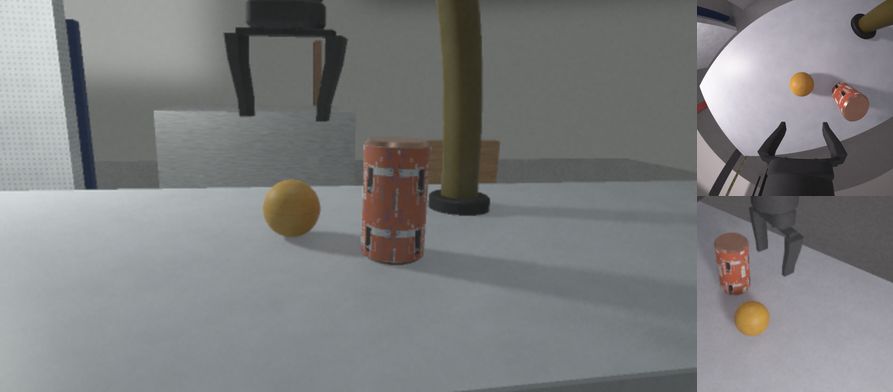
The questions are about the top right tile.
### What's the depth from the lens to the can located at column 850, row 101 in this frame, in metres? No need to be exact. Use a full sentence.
From the viewpoint of this photo, the can located at column 850, row 101 is 0.16 m away.

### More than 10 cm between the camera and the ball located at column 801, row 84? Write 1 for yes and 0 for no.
1

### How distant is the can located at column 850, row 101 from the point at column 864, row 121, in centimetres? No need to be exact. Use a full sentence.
distance from the point at column 864, row 121 to the can located at column 850, row 101 is roughly 24 cm

